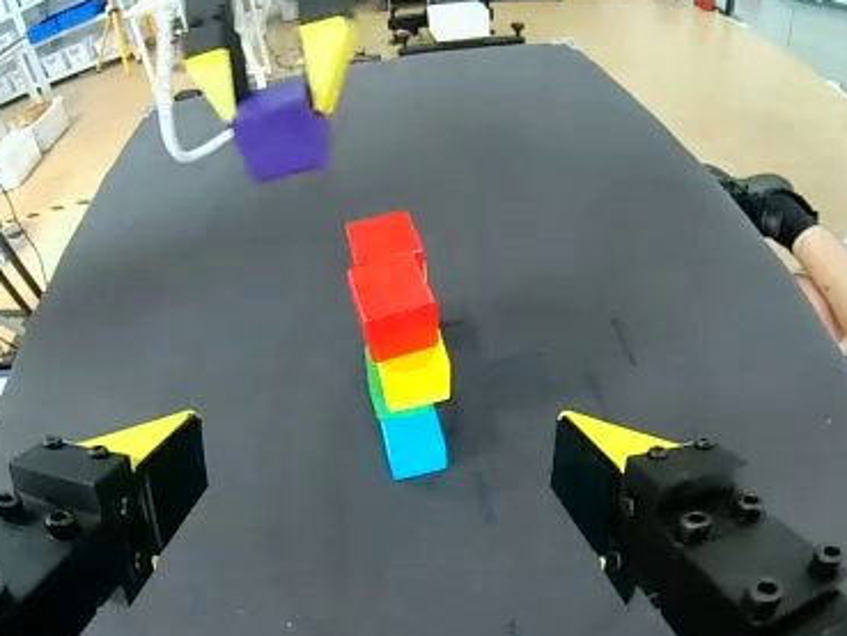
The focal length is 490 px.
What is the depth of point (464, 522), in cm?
22.5
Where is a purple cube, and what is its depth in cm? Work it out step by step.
Location: (283, 134)
Edge pixels: (234, 142), (324, 119)
Apparent size = √((324 - 234)² + (142 - 119)²) = 93 px
True size ≈ 3.6 cm
Depth = focal length × true size / apparent size = 490 × 3.6 / 93 = 19.0 cm
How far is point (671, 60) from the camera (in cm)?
253.2
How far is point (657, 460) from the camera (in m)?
0.07
